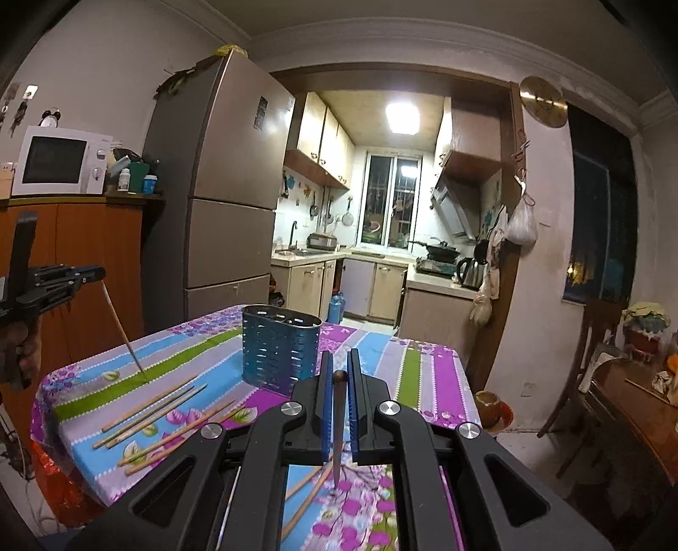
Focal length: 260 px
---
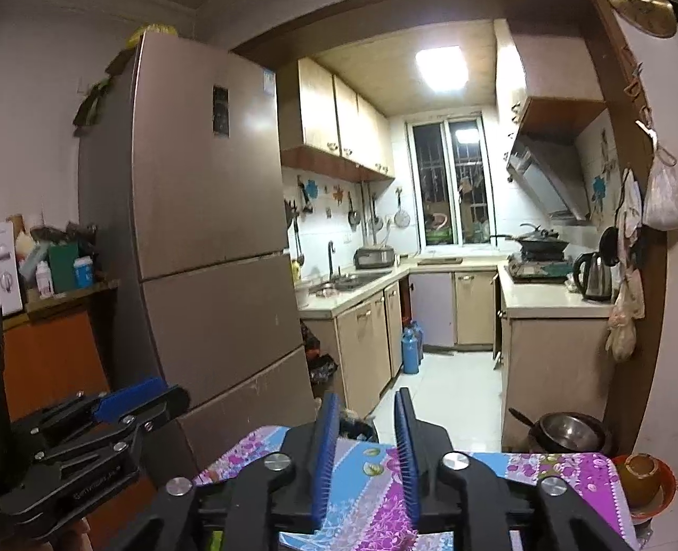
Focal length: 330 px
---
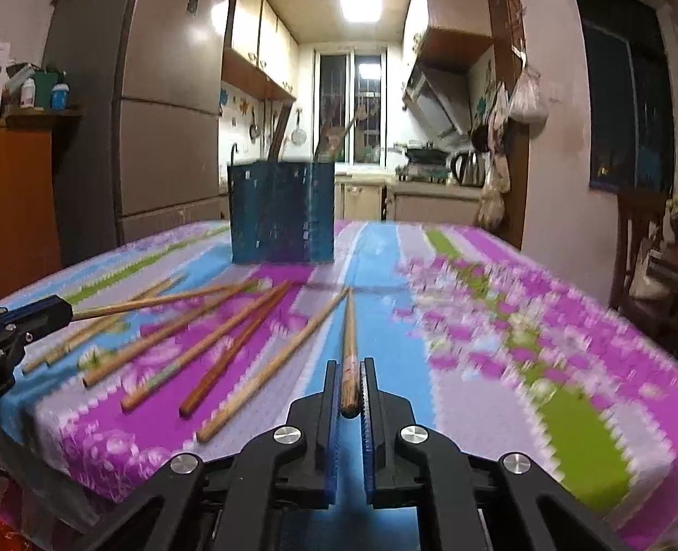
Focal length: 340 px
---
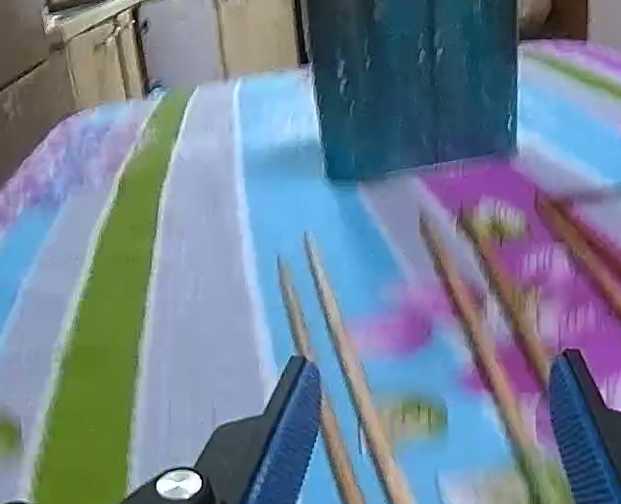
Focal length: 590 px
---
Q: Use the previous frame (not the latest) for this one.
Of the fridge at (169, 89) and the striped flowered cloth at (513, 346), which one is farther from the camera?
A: The fridge
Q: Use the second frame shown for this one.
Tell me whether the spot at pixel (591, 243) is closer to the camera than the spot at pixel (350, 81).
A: Yes
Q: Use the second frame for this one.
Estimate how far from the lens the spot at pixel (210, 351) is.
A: 81.4 cm
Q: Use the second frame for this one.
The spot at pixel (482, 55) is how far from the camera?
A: 172.0 cm
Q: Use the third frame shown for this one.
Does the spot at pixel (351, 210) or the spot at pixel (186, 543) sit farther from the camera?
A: The spot at pixel (351, 210)
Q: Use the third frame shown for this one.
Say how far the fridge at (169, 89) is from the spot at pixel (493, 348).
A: 114.8 cm
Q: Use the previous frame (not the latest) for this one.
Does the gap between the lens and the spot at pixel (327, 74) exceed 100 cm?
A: Yes
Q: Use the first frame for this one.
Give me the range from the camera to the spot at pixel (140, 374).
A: 37.9 cm
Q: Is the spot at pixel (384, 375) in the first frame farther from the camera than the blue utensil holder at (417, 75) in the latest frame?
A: Yes
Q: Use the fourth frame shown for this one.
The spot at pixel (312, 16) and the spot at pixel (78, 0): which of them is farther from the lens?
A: The spot at pixel (78, 0)
